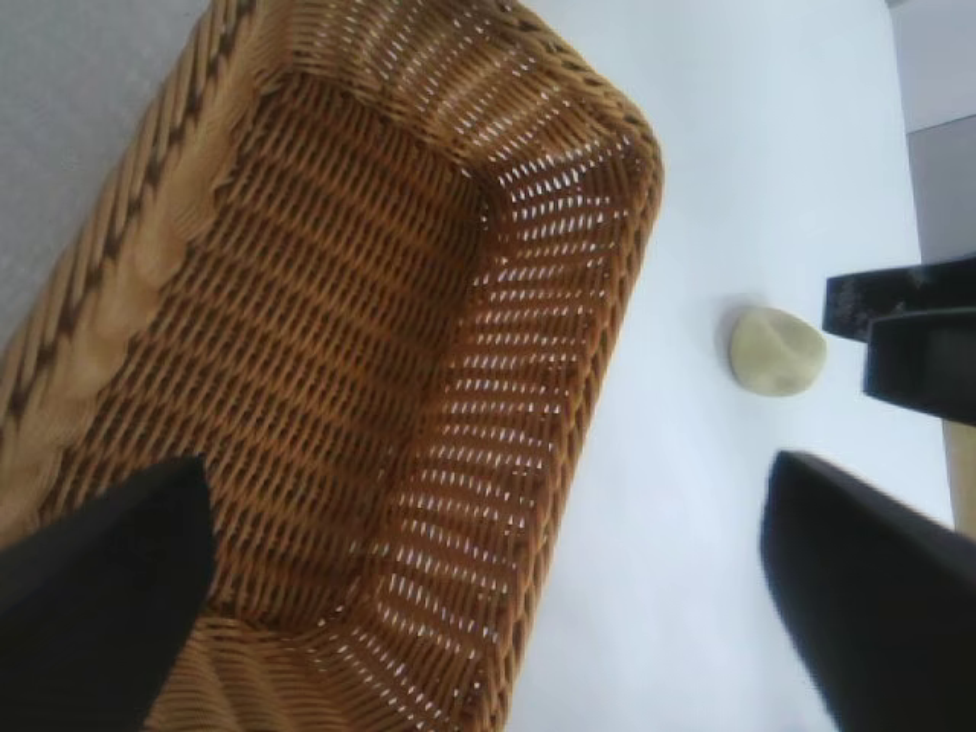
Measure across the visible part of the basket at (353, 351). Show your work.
Actual size ≈ 18.2 cm
Opposite edges: (48, 280), (582, 441)
Size in the image = √((582 − 48)² + (441 − 280)²) = 558 px
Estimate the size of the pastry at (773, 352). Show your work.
Actual size ≈ 5.8 cm
Opposite edges: (732, 332), (818, 375)
Size in the image = √((818 − 732)² + (375 − 332)²) = 96 px
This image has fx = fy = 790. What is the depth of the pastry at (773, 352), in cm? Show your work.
Distance from the camera = focal length × actual size / size in the image = 790 × 5.8 / 96 = 47.7 cm
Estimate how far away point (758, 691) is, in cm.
50.6
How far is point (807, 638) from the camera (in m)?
0.112
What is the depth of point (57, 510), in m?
0.262
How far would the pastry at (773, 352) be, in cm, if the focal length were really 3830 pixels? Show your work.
Distance from the camera = focal length × actual size / size in the image = 3830 × 5.8 / 96 = 231.4 cm
